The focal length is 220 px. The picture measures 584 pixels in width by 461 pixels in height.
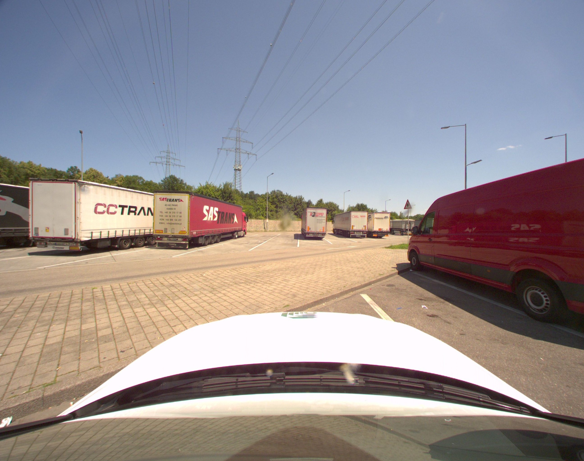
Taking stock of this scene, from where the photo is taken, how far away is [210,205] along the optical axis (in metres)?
18.5

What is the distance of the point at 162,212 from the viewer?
1507cm

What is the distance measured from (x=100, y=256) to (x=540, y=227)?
17.0m

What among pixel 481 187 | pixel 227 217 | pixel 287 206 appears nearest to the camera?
pixel 481 187

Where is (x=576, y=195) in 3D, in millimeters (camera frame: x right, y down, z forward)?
(4020, -482, 3131)

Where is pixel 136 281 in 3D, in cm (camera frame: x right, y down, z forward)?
(-412, 133, 563)

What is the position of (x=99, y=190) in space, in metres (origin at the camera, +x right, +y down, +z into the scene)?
(-11.28, -2.17, 12.50)

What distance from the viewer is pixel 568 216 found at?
3.20 meters

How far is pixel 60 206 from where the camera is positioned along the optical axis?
11.4 m

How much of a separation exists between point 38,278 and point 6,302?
3.80m

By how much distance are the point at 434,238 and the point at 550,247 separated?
332 centimetres

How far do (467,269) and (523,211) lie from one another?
1.84 metres

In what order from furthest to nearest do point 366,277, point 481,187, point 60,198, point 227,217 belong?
point 227,217 → point 60,198 → point 366,277 → point 481,187

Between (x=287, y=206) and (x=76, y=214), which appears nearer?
(x=76, y=214)

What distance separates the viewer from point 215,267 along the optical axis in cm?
845

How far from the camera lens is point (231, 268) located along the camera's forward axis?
7.47 meters

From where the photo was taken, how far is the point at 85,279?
6.51 metres

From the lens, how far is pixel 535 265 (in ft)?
11.8

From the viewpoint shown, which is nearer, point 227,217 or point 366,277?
point 366,277

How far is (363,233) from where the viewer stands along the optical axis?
3208cm

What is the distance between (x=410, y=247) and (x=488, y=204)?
393 centimetres

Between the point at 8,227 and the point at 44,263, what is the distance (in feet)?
24.9

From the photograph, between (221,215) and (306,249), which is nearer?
(306,249)
